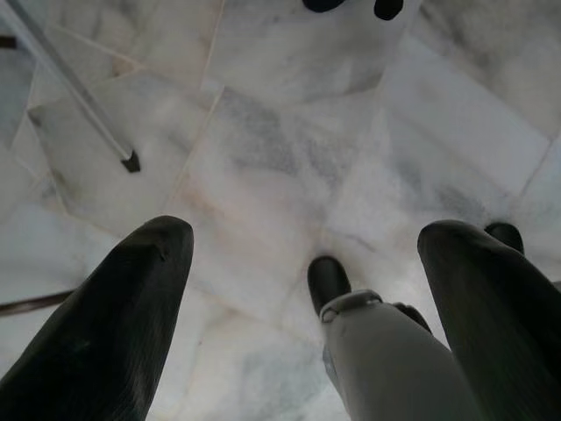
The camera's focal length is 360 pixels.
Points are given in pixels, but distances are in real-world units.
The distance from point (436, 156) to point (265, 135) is 303 millimetres.
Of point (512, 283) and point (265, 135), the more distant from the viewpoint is point (265, 135).
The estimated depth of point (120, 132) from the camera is 639 millimetres.
